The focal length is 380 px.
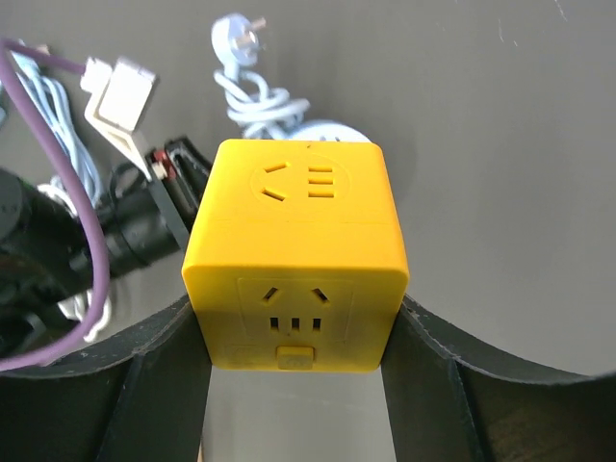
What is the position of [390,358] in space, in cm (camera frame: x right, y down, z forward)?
(2.6, 3.9, 11.9)

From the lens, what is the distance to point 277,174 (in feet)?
0.373

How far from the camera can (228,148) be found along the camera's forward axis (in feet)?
0.398

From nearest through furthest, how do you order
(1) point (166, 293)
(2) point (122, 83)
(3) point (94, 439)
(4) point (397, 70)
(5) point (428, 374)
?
(3) point (94, 439), (5) point (428, 374), (2) point (122, 83), (4) point (397, 70), (1) point (166, 293)

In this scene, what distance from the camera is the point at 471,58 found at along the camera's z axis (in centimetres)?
33.6

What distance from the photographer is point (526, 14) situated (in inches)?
12.94

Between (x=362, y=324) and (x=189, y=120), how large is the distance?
1.153 feet

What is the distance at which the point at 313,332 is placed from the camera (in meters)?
0.111

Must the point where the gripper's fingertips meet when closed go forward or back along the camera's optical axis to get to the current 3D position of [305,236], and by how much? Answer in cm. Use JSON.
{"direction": "back", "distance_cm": 5.1}

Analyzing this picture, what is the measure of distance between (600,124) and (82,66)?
520 mm

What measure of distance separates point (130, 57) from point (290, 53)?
0.614 ft

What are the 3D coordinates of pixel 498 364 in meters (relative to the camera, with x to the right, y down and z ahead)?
(0.036, 0.024, 0.070)

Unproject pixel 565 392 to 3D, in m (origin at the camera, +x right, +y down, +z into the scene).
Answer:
(0.030, 0.018, 0.043)

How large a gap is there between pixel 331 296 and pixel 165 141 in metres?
0.359

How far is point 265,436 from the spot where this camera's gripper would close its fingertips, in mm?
265

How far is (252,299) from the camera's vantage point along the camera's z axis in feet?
0.328

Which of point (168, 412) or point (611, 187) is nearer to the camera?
point (168, 412)

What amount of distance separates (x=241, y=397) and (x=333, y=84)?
0.313m

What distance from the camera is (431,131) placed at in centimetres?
33.9

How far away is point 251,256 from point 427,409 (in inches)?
2.12

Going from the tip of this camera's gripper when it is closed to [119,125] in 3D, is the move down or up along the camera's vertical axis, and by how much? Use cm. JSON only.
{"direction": "up", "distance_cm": 8.8}

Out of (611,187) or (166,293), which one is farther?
(166,293)

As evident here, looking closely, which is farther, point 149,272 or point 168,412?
point 149,272

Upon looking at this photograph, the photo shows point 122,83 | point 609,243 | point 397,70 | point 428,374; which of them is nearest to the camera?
point 428,374

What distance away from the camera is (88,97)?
1.397ft

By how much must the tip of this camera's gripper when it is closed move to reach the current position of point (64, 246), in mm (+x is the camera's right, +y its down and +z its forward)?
(-152, -12, 91)

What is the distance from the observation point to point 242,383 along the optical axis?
0.360 meters
